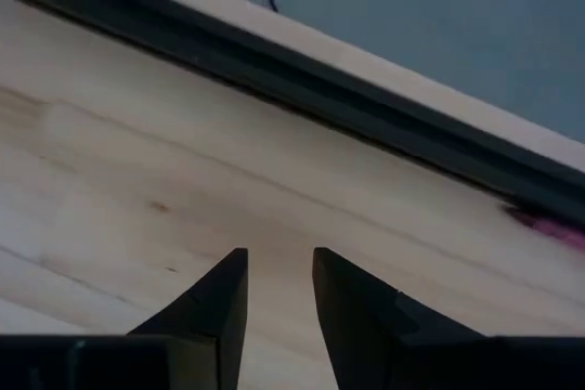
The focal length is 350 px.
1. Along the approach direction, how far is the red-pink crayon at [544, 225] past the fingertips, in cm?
6 centimeters
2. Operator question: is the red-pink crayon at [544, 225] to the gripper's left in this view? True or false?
false
